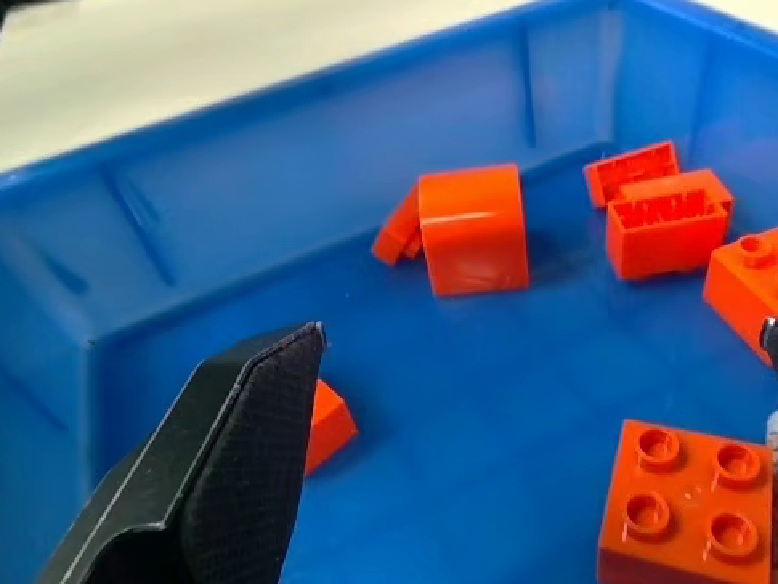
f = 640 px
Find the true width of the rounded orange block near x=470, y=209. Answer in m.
0.031 m
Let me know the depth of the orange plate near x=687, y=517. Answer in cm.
13.1 cm
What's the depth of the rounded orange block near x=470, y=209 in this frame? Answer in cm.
19.7 cm
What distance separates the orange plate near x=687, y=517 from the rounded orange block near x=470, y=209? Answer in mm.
107 mm
